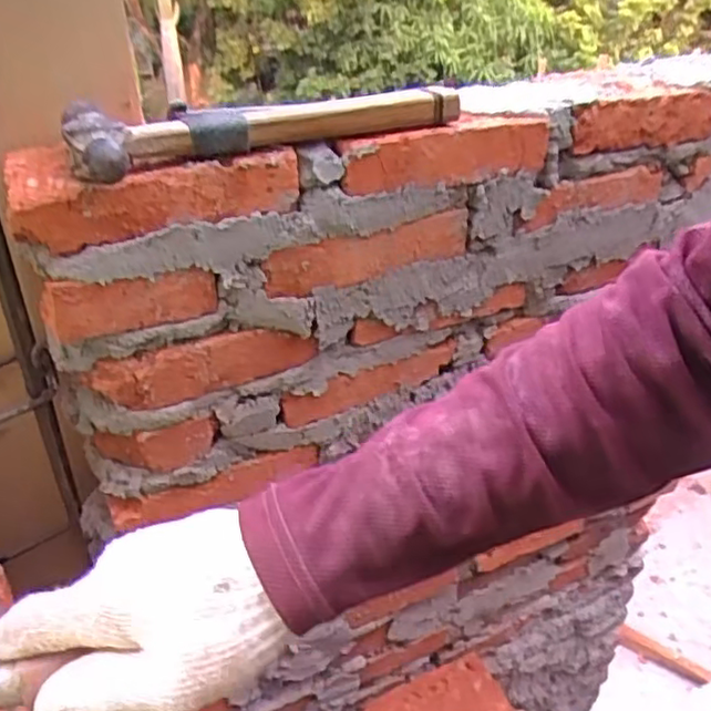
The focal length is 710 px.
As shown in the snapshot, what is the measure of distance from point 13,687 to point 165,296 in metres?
0.289

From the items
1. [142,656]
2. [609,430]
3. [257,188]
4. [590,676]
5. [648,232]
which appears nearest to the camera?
[142,656]

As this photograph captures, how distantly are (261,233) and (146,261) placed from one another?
87mm

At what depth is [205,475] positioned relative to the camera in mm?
643

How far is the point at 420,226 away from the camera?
1.986 ft

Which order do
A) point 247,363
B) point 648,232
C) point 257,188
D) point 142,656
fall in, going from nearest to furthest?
point 142,656, point 257,188, point 247,363, point 648,232

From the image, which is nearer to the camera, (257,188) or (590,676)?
(257,188)

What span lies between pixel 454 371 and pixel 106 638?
1.593 ft

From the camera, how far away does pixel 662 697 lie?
88.36 inches

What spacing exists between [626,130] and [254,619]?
0.557m

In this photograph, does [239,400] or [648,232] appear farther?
[648,232]

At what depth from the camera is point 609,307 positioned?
1.087 feet

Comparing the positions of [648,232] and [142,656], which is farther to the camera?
[648,232]

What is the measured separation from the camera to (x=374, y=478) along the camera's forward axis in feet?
1.073

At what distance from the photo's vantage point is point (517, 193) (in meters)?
0.635

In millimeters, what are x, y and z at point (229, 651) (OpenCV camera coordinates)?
(-53, 125, 303)

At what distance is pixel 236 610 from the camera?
30.4cm

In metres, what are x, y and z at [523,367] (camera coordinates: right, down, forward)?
(0.081, 0.006, 0.343)

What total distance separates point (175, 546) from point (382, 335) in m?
0.355

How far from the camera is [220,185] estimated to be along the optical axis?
50.8 cm

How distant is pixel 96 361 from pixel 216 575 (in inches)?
11.42

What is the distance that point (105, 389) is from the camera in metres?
0.563

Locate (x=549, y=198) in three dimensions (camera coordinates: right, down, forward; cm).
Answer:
(17.9, -14.5, 65.9)
